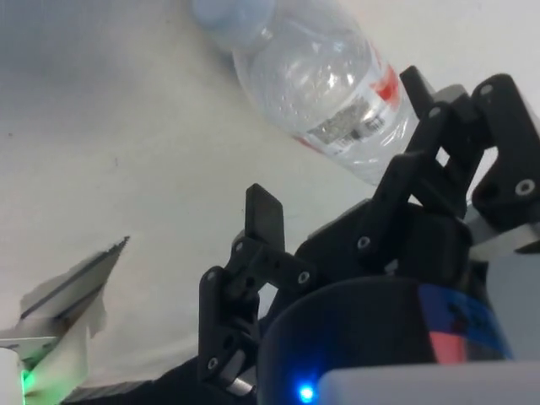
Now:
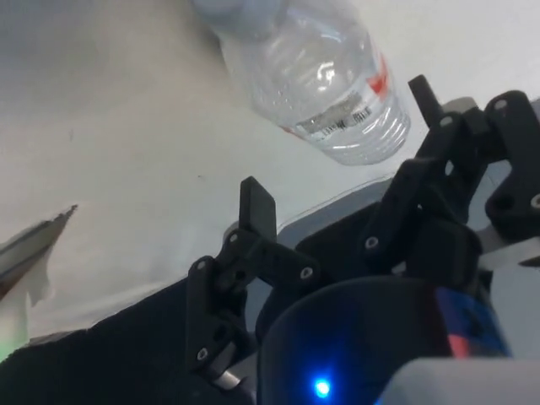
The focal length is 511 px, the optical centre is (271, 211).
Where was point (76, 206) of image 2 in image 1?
[128, 237]
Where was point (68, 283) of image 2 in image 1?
[130, 325]
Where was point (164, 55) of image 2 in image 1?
[190, 80]
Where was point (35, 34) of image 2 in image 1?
[72, 60]
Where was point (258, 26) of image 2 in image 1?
[251, 31]
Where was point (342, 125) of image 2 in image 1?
[357, 135]
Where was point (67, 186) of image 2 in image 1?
[117, 215]
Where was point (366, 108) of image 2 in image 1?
[377, 116]
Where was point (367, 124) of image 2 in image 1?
[384, 135]
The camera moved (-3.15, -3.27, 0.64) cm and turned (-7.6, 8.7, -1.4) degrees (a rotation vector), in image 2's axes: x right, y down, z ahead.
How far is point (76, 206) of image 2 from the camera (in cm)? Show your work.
Match in image 1: (128, 237)
Lens distortion: small
Without the rotation = (128, 237) rotated by (7.6, -8.7, 1.4) degrees = (40, 164)
Shift in y = 164 − 206 = -42 px
Pixels from centre = 164 − 211 = -47 px
Depth = (focal length × move down − pixels from centre × move ahead) ÷ shift = (511 × (-3.27) − (-47) × 0.64) ÷ (-42) = (-1670.97 − (-30.08)) ÷ (-42) = -1640.89 ÷ (-42) = 39.1 cm
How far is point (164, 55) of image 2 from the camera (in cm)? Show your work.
Match in image 1: (190, 80)
Lens distortion: small
Without the rotation = (190, 80) rotated by (7.6, -8.7, 1.4) degrees = (106, -5)
Shift in y = -5 − 55 = -60 px
Pixels from centre = -5 − 211 = -216 px
Depth = (focal length × move down − pixels from centre × move ahead) ÷ shift = (511 × (-3.27) − (-216) × 0.64) ÷ (-60) = (-1670.97 − (-138.24)) ÷ (-60) = -1532.73 ÷ (-60) = 25.5 cm
